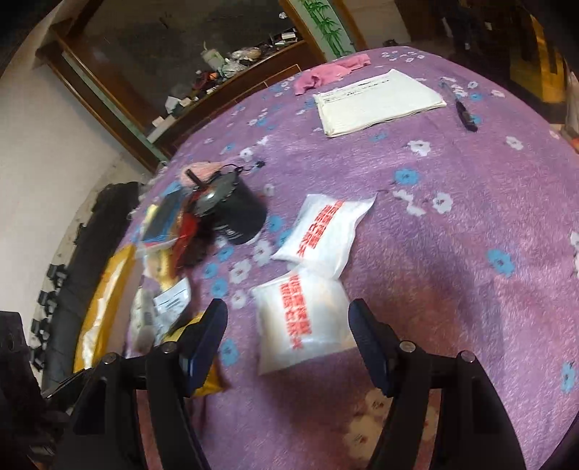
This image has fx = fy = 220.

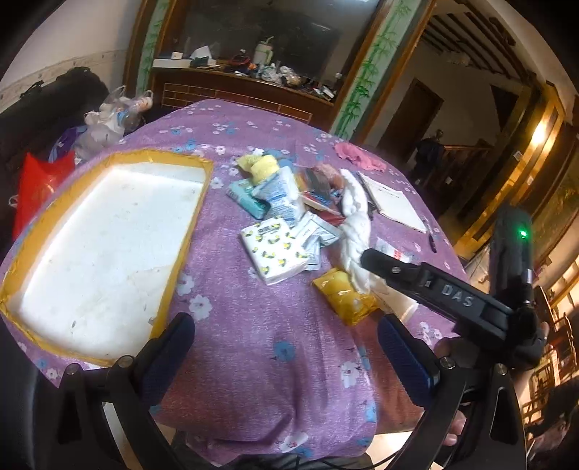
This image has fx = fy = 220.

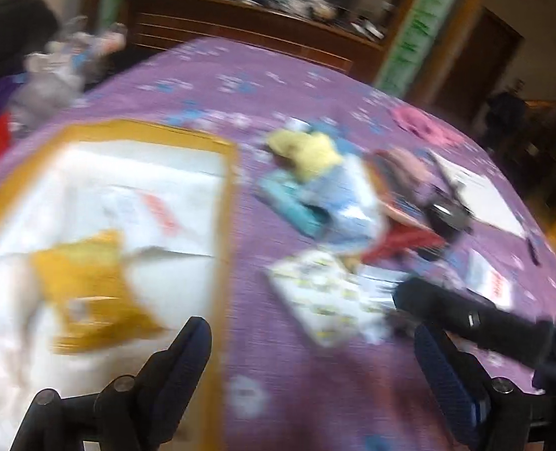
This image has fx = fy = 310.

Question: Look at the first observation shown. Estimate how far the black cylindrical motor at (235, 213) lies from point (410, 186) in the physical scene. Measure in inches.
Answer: 6.1 inches

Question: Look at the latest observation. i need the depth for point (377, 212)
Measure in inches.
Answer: 9.6 inches

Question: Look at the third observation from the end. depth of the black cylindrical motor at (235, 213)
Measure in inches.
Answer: 7.9 inches

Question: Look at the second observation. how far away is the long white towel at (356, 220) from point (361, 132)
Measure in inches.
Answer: 52.5 inches

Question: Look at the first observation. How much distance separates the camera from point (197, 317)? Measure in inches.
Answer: 7.4 inches

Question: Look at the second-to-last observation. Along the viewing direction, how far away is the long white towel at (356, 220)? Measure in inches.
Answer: 10.5 inches

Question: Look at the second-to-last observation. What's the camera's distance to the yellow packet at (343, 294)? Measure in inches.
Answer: 9.1 inches

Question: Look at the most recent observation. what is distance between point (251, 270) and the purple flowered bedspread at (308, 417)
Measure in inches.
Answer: 4.5 inches

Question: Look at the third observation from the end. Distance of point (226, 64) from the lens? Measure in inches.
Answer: 35.3 inches

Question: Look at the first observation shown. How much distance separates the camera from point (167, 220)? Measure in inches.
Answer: 8.4 inches

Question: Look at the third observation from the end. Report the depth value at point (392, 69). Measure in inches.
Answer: 11.6 inches

